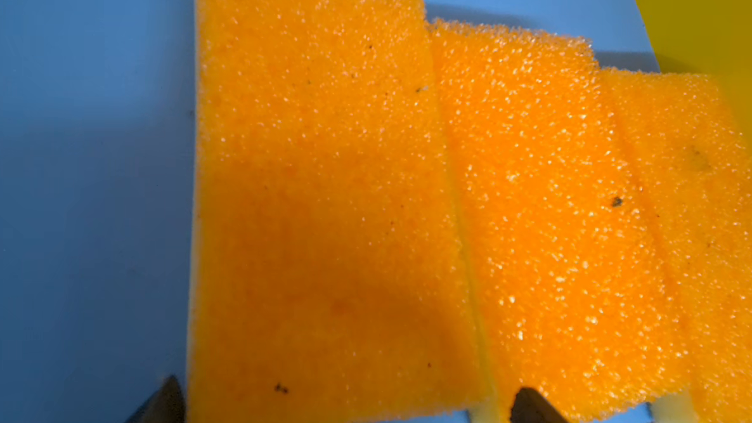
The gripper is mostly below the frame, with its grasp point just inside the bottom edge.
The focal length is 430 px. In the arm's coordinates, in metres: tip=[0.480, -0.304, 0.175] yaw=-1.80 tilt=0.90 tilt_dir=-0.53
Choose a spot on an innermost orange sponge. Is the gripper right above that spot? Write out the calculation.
Innermost orange sponge: at (318, 187)
Where the gripper would land: (342, 418)
Error right in the picture: about -0.006 m
Error up in the picture: about 0.050 m
Picture right, in the arm's axes = (cos(yaw), sin(yaw)) = (cos(-1.80), sin(-1.80)) = (-0.227, -0.974)
Picture up, in the arm's axes = (-sin(yaw), cos(yaw)) = (0.974, -0.227)
Move = error right * picture right + error up * picture up = -0.006 * (-0.227, -0.974) + 0.050 * (0.974, -0.227) = (0.050, -0.006) m
New position = tip + move = (0.480, -0.304) + (0.050, -0.006) = (0.530, -0.310) m
Length of the move = sqrt(0.050^2 + (-0.006)^2) = 0.050 m
Lined up (within 0.02 m)? 0.050 >= 0.02, so no
